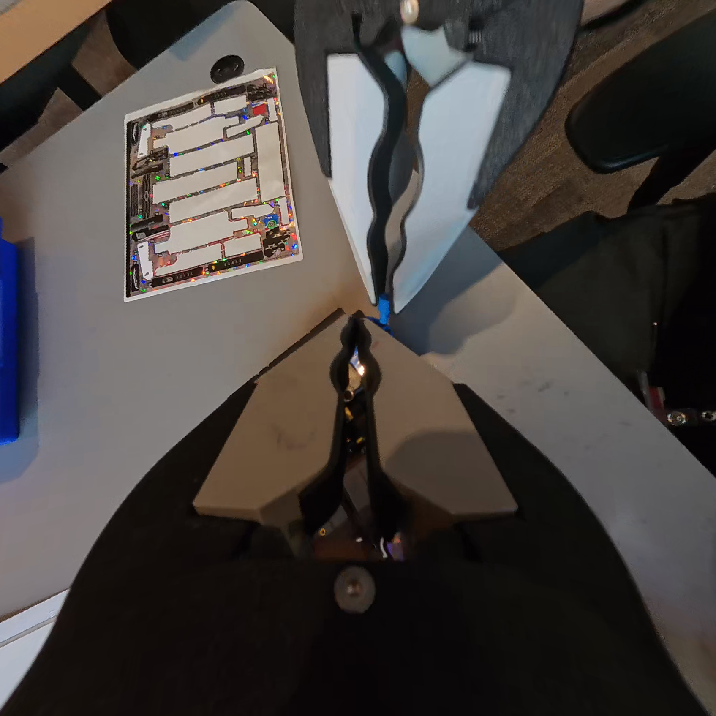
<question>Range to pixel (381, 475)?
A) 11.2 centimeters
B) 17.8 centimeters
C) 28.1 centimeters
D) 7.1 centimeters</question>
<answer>D</answer>
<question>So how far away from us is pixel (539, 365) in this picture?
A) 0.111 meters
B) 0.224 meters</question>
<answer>B</answer>
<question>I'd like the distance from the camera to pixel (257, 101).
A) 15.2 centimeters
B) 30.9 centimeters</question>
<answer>B</answer>
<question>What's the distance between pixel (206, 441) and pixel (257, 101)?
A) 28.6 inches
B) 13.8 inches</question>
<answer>B</answer>
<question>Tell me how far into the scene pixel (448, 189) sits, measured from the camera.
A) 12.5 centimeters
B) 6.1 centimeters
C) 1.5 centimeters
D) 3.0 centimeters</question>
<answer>A</answer>
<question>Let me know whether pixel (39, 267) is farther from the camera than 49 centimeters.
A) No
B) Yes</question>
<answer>A</answer>
